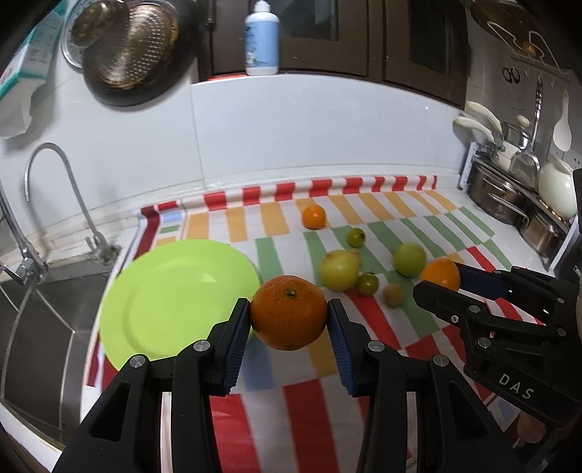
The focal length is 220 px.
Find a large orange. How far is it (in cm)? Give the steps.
Pixel: (287, 307)
Endpoints: (250, 312), (326, 312)
Span in the image = 326 − 250 = 76 px
Real span ≈ 3.8 cm
Distance = focal length × real span / span in the image = 220 × 3.8 / 76 = 11.0 cm
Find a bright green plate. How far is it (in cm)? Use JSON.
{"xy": [166, 301], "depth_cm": 24.8}
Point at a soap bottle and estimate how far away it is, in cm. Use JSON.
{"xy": [257, 64], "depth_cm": 28.7}
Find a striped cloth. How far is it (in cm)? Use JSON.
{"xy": [290, 416], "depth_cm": 15.8}
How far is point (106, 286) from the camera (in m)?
0.29
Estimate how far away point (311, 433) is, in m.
0.14
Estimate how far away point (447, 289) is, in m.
0.11
